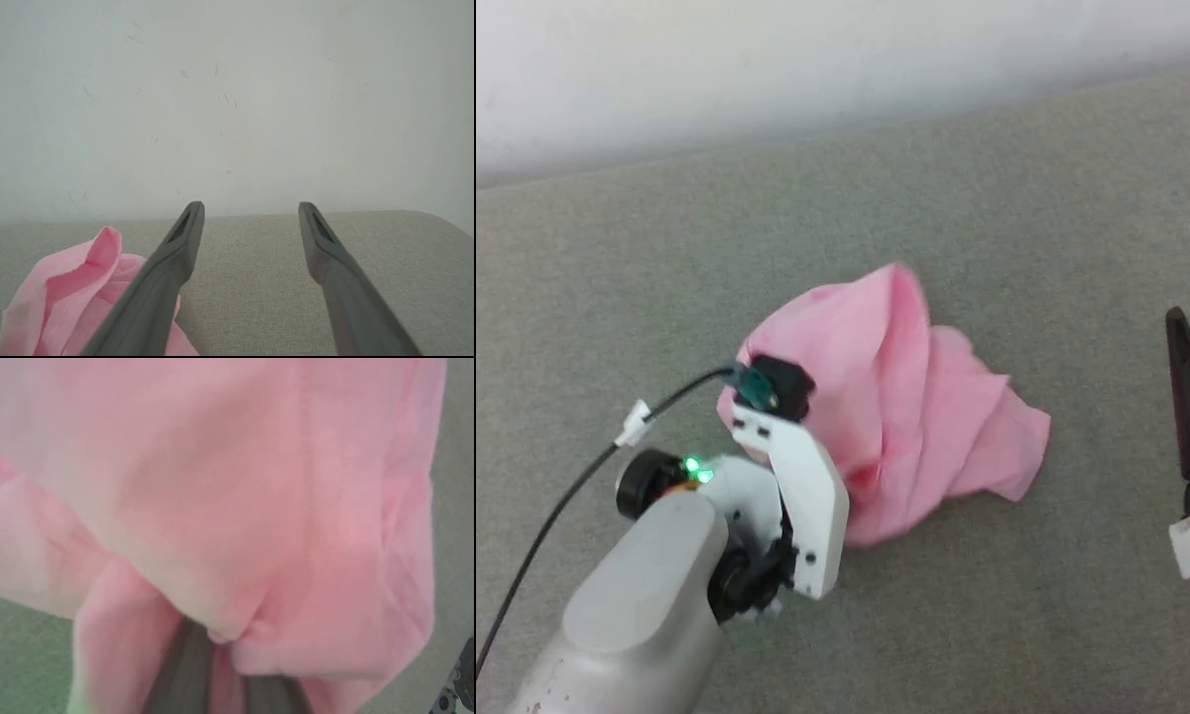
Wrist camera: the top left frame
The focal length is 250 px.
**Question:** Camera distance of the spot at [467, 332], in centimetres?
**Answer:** Approx. 23.3 centimetres.

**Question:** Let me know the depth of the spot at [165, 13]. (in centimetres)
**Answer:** Approx. 44.4 centimetres.

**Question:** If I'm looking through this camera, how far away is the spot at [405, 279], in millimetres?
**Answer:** Approx. 302 millimetres.

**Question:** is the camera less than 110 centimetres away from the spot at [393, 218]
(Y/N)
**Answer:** Y.

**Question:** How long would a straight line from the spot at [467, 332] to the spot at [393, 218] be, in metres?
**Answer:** Approx. 0.239 metres.

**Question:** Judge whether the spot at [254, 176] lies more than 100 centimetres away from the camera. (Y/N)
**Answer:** N.

